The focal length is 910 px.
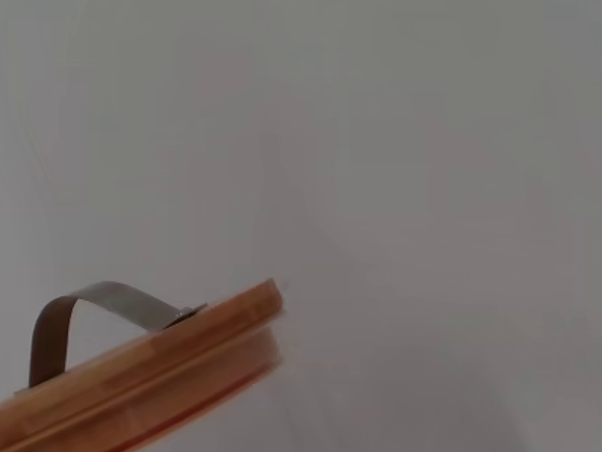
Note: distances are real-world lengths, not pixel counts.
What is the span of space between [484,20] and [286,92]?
4.11 inches

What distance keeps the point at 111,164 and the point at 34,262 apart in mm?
75

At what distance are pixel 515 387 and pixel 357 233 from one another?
0.105 m

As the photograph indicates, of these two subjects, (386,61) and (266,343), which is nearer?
(266,343)

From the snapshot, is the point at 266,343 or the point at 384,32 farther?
the point at 384,32

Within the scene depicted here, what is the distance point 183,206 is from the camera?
0.484m

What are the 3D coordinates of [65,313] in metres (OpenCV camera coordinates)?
(-0.099, 0.037, 0.397)

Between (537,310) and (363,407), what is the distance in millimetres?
101

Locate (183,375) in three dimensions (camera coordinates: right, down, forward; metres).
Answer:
(-0.039, 0.050, 0.314)

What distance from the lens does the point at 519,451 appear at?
1.414 ft

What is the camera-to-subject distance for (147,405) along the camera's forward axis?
30.9cm

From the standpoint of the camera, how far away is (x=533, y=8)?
1.333 ft

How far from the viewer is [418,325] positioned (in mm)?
443

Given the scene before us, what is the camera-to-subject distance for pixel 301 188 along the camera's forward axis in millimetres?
458

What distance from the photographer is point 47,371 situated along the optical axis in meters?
0.405

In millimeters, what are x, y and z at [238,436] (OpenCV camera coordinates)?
(-32, 109, 486)

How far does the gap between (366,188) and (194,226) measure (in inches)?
3.83

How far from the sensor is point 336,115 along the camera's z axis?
1.467 ft

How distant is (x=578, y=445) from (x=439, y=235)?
0.378ft

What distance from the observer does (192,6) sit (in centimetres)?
47.1
